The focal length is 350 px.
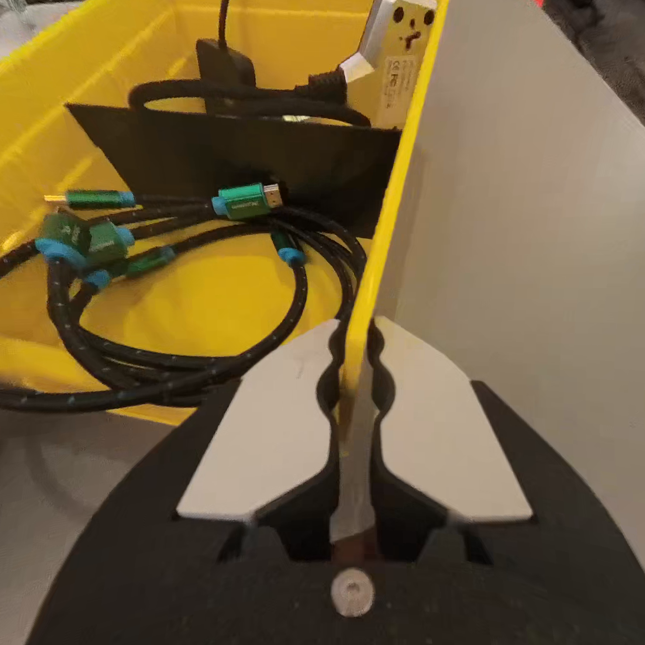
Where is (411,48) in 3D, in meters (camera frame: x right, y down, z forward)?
(0.058, -0.170, 0.230)

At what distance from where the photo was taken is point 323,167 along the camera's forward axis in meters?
0.208

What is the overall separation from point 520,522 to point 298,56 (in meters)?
0.333

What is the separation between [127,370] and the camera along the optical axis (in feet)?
0.465

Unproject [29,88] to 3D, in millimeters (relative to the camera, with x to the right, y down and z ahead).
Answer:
(-152, -121, 213)

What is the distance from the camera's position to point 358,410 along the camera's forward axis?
18.3 cm

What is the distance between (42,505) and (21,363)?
0.071m

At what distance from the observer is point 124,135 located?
9.10 inches

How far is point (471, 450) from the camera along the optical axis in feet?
0.231

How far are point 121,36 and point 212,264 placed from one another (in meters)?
0.158

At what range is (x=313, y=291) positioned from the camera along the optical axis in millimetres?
226

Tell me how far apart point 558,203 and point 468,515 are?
0.888ft

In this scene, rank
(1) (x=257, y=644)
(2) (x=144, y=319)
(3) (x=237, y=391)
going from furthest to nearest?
(2) (x=144, y=319) > (3) (x=237, y=391) > (1) (x=257, y=644)

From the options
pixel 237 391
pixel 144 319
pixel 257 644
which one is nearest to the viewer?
pixel 257 644

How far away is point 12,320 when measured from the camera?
8.05 inches

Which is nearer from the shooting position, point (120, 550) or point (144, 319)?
point (120, 550)

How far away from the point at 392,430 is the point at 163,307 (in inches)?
7.70

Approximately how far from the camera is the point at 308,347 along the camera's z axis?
10.8cm

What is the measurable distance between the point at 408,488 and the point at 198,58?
0.349m

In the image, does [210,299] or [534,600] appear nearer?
[534,600]

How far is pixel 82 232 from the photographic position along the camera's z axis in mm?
197

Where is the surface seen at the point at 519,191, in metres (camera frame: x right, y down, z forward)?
(0.151, -0.097, 0.261)
